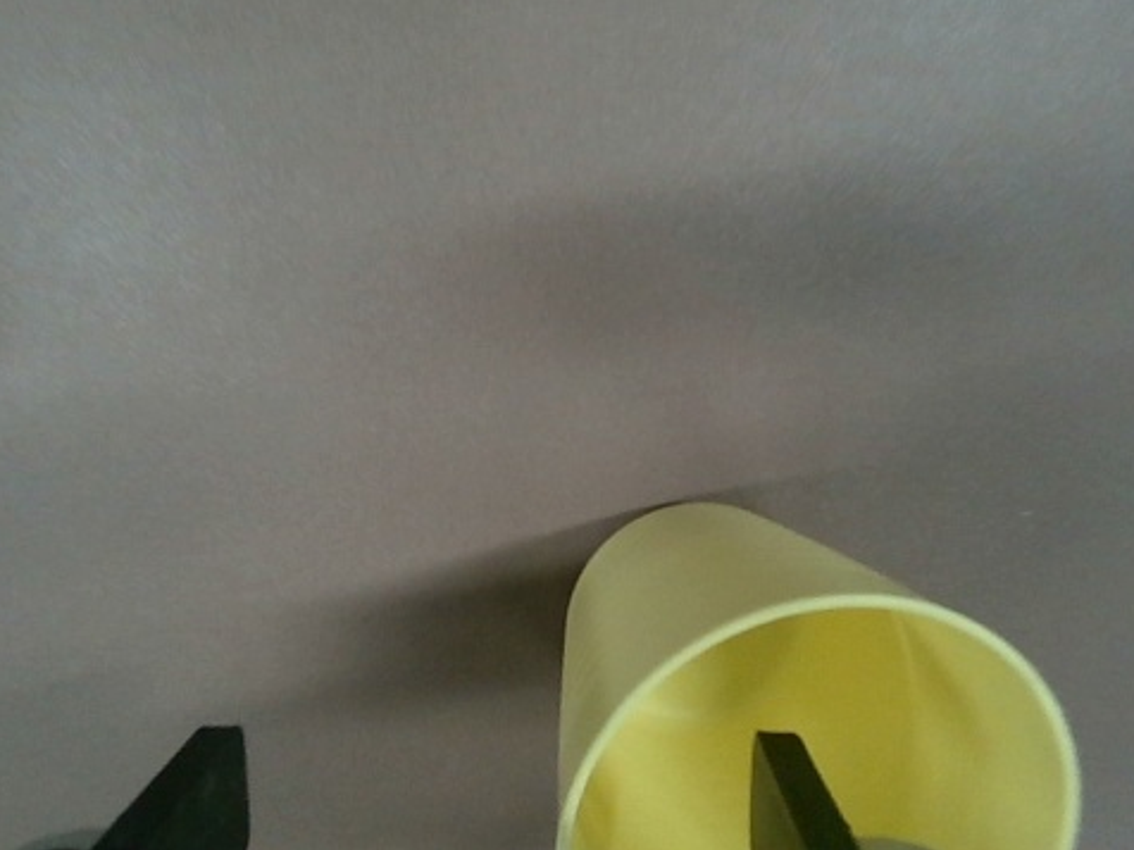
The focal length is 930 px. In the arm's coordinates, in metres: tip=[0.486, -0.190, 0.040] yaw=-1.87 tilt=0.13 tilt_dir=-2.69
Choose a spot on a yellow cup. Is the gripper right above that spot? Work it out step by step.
Yellow cup: at (720, 629)
Where the gripper would land: (492, 683)
Error right in the image ≈ 0.029 m
Error up in the image ≈ 0.044 m
Image right, in the arm's axes = (cos(yaw), sin(yaw)) = (cos(-1.87), sin(-1.87)) = (-0.295, -0.956)
Image up, in the arm's axes = (-sin(yaw), cos(yaw)) = (0.956, -0.295)
Move = error right × image right + error up × image up = 0.029 × (-0.295, -0.956) + 0.044 × (0.956, -0.295) = (0.034, -0.041) m
New position = tip + move = (0.486, -0.190) + (0.034, -0.041) = (0.520, -0.231) m
Length of the move = √(0.034² + (-0.041)²) = 0.053 m
Lined up (within 0.02 m)? 0.053 ≥ 0.02, so no
